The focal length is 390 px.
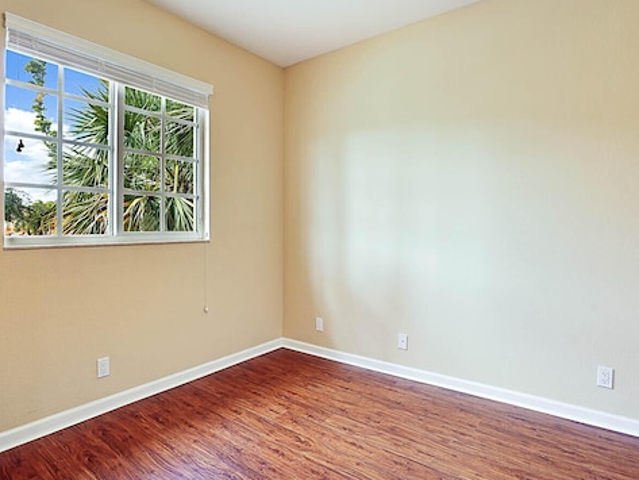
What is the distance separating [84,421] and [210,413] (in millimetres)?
747

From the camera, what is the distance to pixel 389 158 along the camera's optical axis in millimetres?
3211

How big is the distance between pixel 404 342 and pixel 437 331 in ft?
0.98

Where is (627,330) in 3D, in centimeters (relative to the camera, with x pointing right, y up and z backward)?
(180, -53, -230)

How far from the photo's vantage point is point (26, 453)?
2.11 metres

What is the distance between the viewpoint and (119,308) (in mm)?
2644

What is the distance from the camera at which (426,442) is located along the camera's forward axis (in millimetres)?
2224

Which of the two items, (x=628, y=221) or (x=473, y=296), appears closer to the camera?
(x=628, y=221)

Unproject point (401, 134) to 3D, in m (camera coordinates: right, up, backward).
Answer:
(0.67, 0.85, -3.14)

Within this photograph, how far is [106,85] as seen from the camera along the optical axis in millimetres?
2596

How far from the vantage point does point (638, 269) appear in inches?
89.2

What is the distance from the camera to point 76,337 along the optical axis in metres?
2.42

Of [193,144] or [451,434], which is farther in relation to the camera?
[193,144]

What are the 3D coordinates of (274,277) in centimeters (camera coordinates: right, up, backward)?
(-44, -37, -388)

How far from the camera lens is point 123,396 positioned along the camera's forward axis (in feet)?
8.77

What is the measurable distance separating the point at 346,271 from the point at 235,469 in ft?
6.12

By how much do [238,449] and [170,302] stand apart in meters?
1.24

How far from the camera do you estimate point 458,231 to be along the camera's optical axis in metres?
2.88

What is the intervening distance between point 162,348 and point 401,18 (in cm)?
306

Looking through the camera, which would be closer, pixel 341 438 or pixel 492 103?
pixel 341 438

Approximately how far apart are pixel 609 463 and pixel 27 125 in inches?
143
